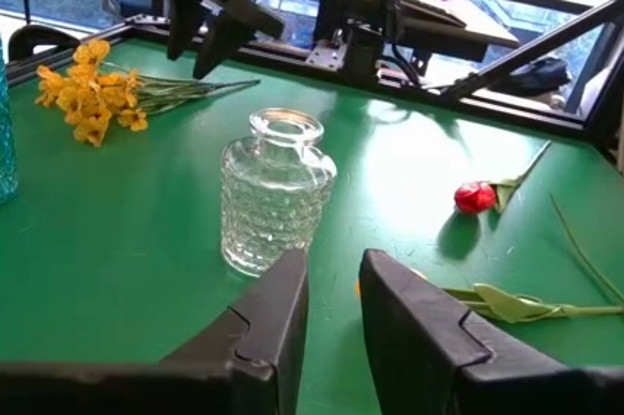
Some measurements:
Input: Would a small rightward step of the gripper, as seen by the wrist camera, shrink its side-to-side gap to the yellow flower @ (132, 119)? Return JSON.
Output: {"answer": "no"}
Input: Would a small pan to the left move the yellow flower @ (132, 119) closer to the edge of the picture? Return JSON.
Output: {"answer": "no"}
Input: Suppose someone pokes the red flower @ (477, 198) so it slides left in the picture; does it go toward the centre or away from the centre of the frame? Return JSON.
Output: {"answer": "toward the centre"}
Input: A horizontal line sweeps up the photo from the bottom edge. Which of the red flower @ (477, 198) or the yellow flower @ (132, 119) does it touch first? Return JSON.
Output: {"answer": "the red flower"}
